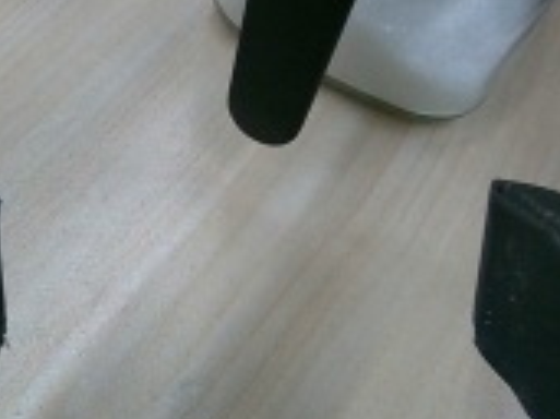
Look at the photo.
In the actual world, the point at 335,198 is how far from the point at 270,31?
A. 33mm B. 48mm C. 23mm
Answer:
B
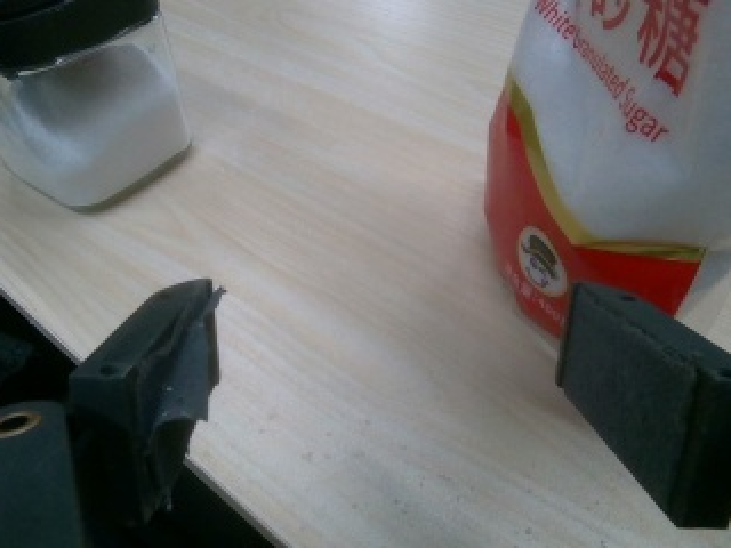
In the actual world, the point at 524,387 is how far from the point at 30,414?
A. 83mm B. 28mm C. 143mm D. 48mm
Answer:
C
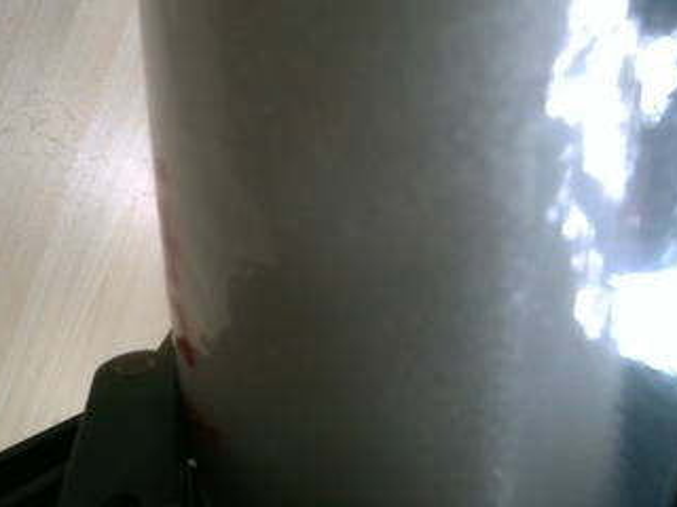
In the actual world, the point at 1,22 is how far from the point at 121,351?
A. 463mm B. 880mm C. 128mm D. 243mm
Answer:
D
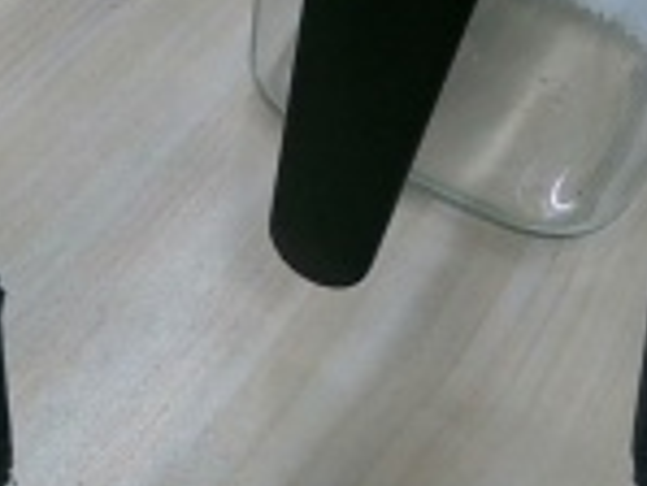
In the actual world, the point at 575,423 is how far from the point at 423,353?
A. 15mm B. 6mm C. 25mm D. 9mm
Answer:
C
